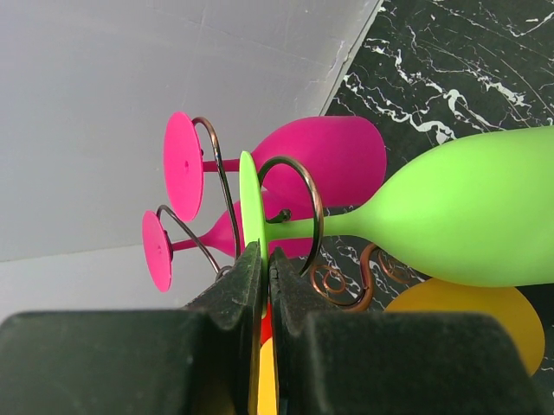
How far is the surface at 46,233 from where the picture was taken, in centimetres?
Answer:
53.8 centimetres, roughly.
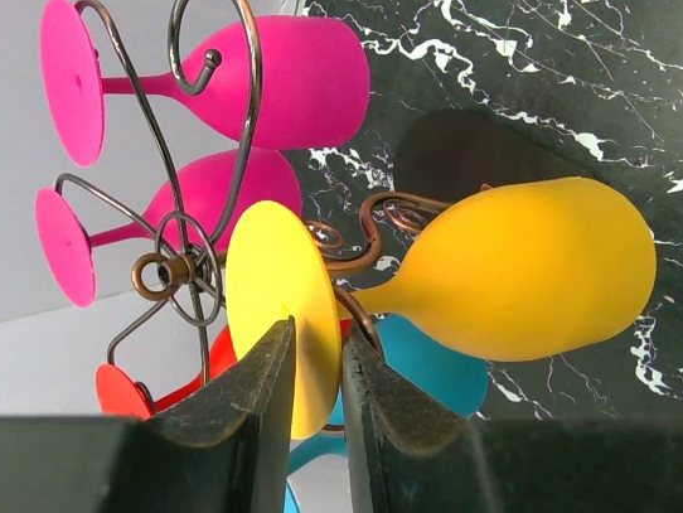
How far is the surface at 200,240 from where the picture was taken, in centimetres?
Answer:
24.4 centimetres, roughly.
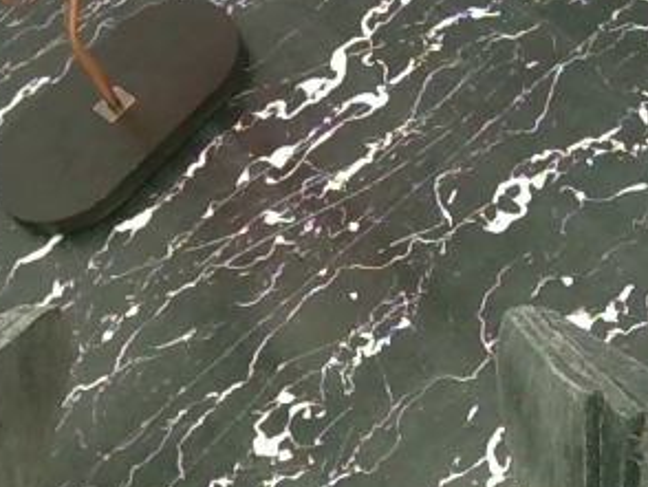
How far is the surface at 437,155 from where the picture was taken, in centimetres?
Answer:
56.5 centimetres, roughly.
